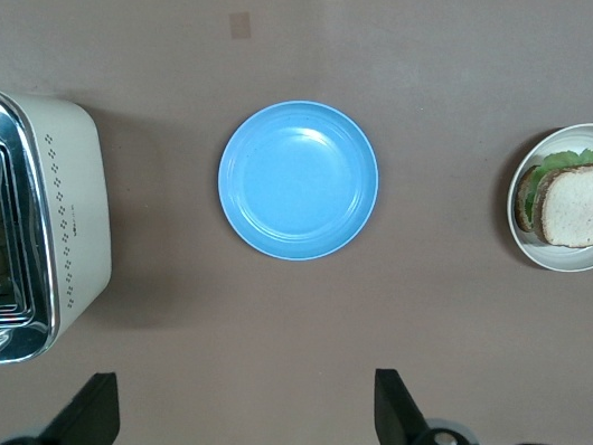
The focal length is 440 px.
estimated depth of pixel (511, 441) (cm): 67.9
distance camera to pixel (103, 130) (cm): 51.9
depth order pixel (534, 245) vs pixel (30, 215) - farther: pixel (534, 245)
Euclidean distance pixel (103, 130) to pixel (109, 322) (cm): 25.3
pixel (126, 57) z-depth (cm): 50.6
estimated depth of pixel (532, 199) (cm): 56.4
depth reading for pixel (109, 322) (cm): 56.9
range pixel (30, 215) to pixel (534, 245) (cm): 60.2
